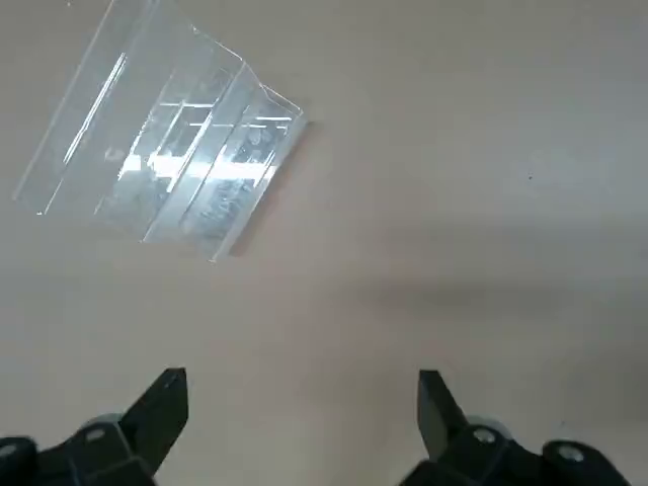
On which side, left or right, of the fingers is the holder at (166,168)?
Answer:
left
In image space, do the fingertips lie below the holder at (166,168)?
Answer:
yes
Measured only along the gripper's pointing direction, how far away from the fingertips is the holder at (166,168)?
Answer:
about 0.324 meters
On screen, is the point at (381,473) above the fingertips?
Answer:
no
